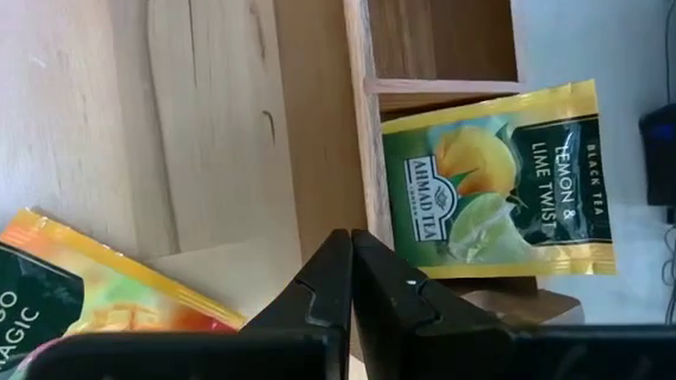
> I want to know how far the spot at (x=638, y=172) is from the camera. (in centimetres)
Around 190.0 centimetres
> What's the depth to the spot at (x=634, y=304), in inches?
Around 73.7 inches
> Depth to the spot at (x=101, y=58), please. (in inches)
Around 4.6 inches
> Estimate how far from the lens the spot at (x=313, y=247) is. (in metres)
Around 0.151 metres
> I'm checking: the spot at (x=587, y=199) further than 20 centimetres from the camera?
Nope
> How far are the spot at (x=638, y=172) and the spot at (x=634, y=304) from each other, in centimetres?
Around 62.4 centimetres
